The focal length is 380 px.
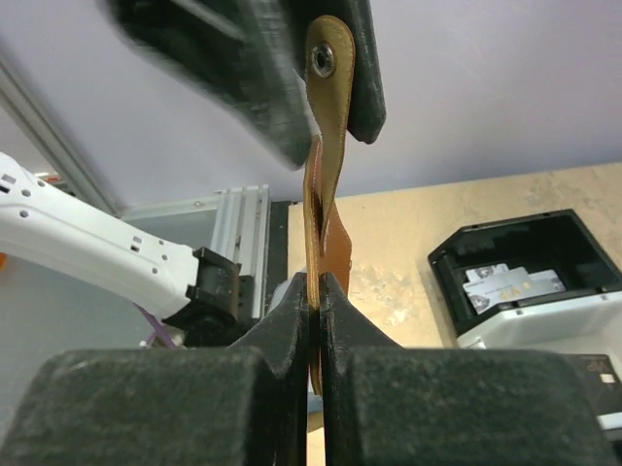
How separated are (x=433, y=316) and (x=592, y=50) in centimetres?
43.1

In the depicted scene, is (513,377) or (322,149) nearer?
(513,377)

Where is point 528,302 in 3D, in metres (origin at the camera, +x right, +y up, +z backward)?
(0.223, -0.068, -0.400)

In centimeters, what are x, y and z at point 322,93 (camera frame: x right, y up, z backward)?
(0.1, 4.5, -11.9)

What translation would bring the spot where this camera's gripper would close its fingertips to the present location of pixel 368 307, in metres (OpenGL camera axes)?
(0.070, -0.077, -0.362)

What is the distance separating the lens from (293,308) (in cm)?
10.3

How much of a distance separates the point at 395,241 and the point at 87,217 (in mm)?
405

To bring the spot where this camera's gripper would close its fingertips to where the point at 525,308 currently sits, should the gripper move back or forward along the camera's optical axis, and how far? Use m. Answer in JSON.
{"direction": "forward", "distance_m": 0.246}

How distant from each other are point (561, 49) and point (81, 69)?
0.66 meters

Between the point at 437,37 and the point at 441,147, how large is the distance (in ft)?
0.58

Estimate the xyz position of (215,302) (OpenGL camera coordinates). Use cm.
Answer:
(-10.3, -6.5, -38.6)

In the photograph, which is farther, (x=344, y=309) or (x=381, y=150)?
(x=381, y=150)

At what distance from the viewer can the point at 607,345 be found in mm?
419

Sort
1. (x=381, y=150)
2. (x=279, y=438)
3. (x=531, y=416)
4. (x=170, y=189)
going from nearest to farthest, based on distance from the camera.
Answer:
1. (x=531, y=416)
2. (x=279, y=438)
3. (x=381, y=150)
4. (x=170, y=189)

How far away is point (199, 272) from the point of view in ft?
1.30

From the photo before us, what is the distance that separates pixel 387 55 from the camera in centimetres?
51.3

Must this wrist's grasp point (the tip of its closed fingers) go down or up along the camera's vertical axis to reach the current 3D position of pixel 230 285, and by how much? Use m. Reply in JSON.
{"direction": "down", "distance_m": 0.037}

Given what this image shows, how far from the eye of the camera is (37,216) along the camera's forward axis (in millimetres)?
289

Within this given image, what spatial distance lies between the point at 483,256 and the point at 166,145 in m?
0.51

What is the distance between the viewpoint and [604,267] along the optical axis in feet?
1.37

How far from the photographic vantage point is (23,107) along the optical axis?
0.52 m

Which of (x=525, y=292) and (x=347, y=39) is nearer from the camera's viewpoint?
(x=347, y=39)

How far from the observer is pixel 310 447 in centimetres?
41.3

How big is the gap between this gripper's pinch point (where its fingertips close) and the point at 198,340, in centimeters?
30.0

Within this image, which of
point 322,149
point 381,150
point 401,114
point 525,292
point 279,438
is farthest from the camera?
point 381,150

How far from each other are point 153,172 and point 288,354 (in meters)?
0.66

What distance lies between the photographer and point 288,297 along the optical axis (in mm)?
114
